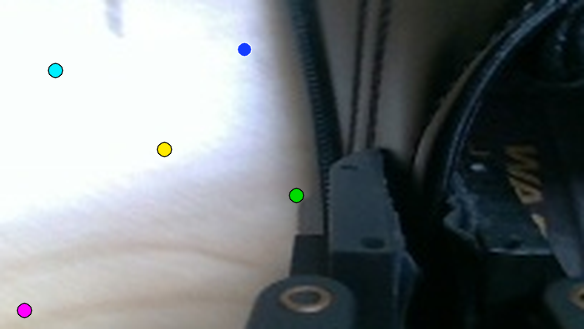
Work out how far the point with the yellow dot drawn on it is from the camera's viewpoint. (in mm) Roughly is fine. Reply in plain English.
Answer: It's 163 millimetres away.
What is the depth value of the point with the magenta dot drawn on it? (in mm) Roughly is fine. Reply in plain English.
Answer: Approximately 153 millimetres.
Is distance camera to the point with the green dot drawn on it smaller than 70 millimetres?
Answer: no
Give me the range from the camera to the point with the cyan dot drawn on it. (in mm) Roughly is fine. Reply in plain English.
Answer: About 160 millimetres.
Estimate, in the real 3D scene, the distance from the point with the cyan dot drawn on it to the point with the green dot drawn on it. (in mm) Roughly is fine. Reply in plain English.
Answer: Estimated: 67 millimetres.
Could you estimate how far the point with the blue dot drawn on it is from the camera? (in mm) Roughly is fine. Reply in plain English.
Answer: Around 168 millimetres.
